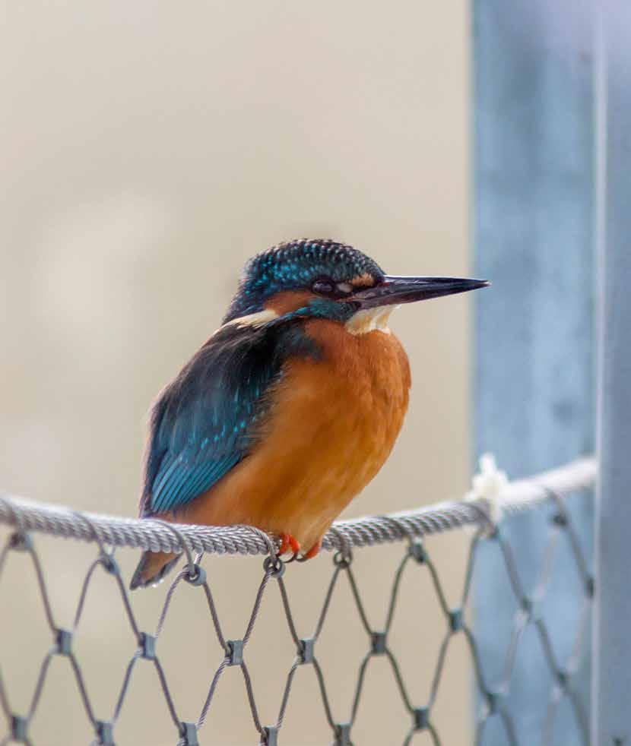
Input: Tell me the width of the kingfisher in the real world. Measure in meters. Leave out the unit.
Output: 0.064
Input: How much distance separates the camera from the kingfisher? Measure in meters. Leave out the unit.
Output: 0.596
